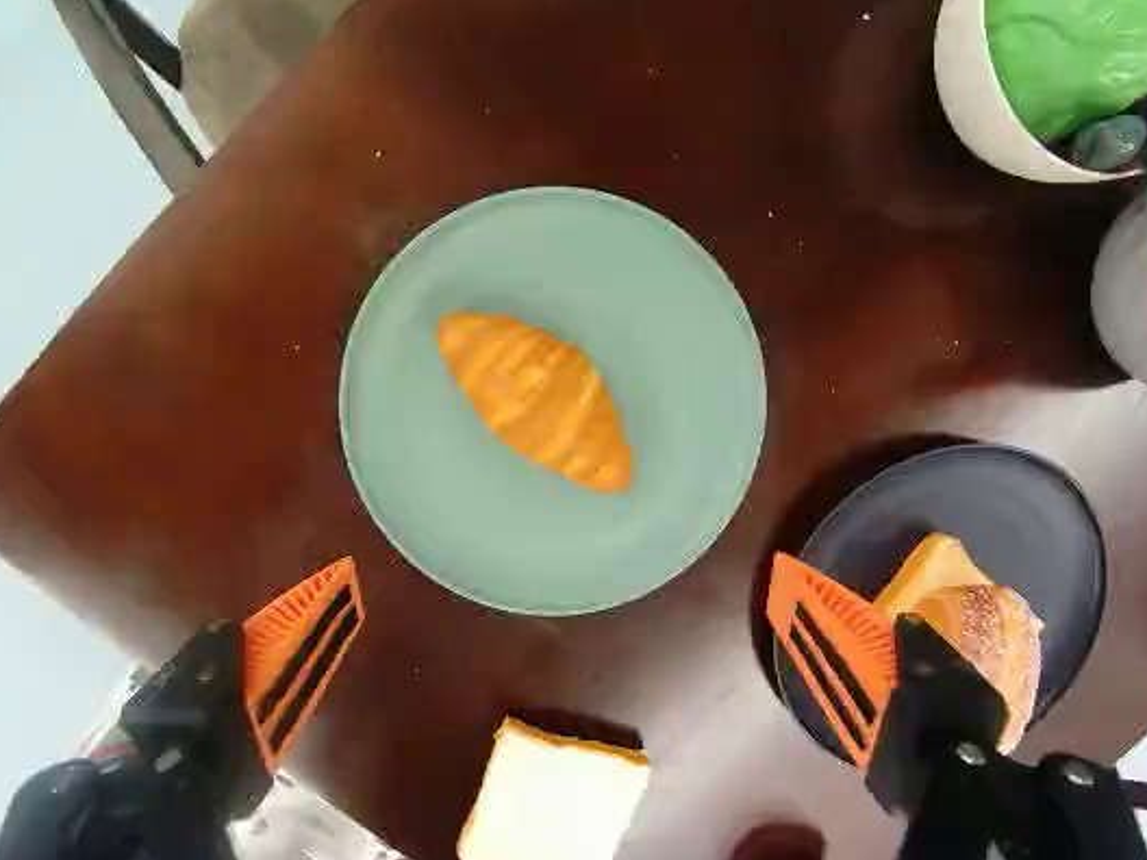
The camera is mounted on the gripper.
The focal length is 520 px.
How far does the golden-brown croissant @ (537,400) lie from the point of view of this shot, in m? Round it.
I'd estimate 0.28 m.

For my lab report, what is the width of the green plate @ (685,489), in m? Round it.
Something like 0.26 m.

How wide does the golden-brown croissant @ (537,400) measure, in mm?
66 mm

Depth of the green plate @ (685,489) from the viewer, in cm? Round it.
The camera is 34 cm from the green plate @ (685,489).

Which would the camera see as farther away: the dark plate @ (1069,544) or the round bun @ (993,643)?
The dark plate lies farther out.

